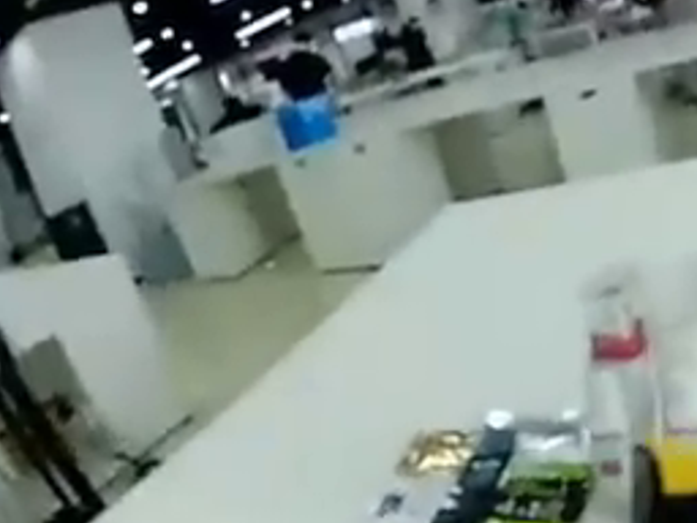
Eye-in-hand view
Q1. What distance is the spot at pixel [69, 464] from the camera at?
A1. 0.81 m

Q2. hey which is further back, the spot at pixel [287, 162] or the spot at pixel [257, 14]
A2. the spot at pixel [257, 14]

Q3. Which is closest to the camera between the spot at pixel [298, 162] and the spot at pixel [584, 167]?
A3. the spot at pixel [584, 167]

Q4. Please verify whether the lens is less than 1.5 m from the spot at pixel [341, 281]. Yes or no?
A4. no

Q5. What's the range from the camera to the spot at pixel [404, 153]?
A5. 2.83 m

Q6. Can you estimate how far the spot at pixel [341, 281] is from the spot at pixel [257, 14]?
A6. 3.07 m

